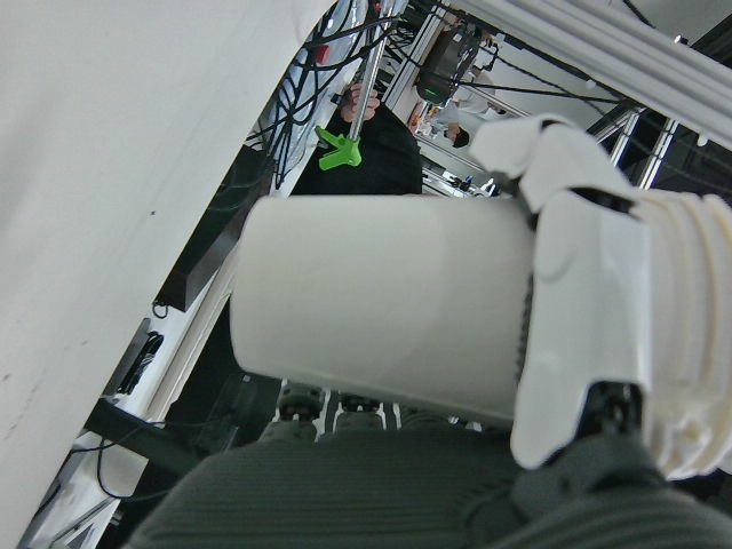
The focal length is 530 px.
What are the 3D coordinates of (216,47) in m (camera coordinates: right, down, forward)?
(-0.107, -0.164, 0.376)

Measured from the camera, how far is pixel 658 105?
0.543 m

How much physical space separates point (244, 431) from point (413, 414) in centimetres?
59.2

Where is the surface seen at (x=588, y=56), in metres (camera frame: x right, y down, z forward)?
(0.221, -0.222, 0.530)

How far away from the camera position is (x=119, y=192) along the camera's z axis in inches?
13.70

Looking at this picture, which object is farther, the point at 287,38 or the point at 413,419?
the point at 287,38

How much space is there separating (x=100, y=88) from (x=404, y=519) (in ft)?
0.930

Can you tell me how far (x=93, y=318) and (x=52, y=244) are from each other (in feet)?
0.364

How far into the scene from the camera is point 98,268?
37.1 cm

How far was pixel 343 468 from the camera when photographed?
8.8 centimetres

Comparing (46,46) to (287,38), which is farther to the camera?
(287,38)

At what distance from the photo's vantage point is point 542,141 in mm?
98

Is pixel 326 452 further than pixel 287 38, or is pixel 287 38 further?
pixel 287 38

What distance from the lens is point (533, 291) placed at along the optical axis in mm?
88

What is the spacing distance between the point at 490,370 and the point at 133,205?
333 millimetres

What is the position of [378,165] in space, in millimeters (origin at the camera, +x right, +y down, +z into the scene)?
(26, -282, 1324)

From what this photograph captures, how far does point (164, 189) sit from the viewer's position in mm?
408

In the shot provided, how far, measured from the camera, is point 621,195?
0.282 feet

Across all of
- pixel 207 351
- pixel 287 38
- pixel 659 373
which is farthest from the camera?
pixel 207 351

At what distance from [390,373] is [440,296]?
21 millimetres

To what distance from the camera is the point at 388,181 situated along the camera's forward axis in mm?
1335

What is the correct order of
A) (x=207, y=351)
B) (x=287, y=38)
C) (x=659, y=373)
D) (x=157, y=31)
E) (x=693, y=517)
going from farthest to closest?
1. (x=207, y=351)
2. (x=287, y=38)
3. (x=157, y=31)
4. (x=659, y=373)
5. (x=693, y=517)

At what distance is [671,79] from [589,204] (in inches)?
21.61
